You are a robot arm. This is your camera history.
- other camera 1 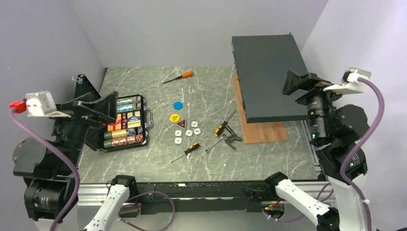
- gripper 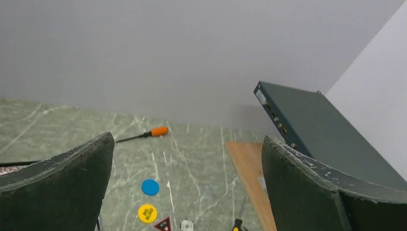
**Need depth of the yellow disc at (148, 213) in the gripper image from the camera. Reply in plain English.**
The yellow disc at (148, 213) in the gripper image lies at roughly 644 mm from the camera.

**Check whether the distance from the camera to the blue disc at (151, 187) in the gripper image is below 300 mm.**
no

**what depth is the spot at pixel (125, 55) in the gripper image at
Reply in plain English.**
The distance between the lens and the spot at pixel (125, 55) in the gripper image is 738 mm.

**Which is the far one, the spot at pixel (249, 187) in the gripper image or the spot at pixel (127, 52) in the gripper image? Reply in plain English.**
When the spot at pixel (249, 187) in the gripper image and the spot at pixel (127, 52) in the gripper image are compared by camera distance, the farther is the spot at pixel (249, 187) in the gripper image.

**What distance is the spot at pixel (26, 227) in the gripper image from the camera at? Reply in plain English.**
Judging by eye, the spot at pixel (26, 227) in the gripper image is 72 mm from the camera.

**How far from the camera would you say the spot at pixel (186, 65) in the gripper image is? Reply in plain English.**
Judging by eye, the spot at pixel (186, 65) in the gripper image is 813 mm from the camera.

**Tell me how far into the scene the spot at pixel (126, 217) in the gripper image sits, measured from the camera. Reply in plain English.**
The estimated depth of the spot at pixel (126, 217) in the gripper image from the camera is 616 mm.

